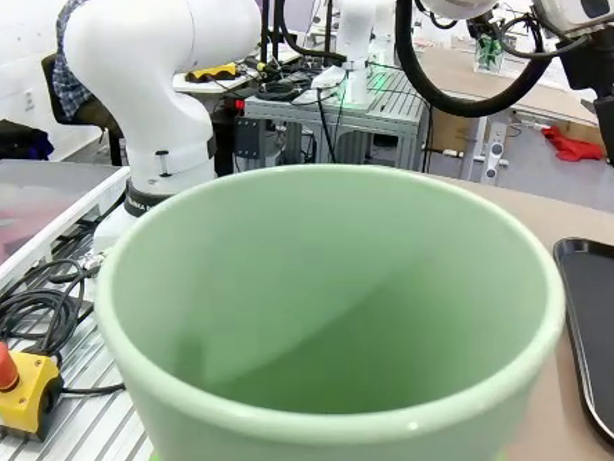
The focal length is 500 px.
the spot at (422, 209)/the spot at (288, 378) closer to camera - the spot at (422, 209)
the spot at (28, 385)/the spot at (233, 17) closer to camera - the spot at (28, 385)
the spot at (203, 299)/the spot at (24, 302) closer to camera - the spot at (203, 299)
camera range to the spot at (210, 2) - 53.8 centimeters
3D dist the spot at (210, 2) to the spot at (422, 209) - 51.9 centimeters
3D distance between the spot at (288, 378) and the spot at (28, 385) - 42.1 centimeters
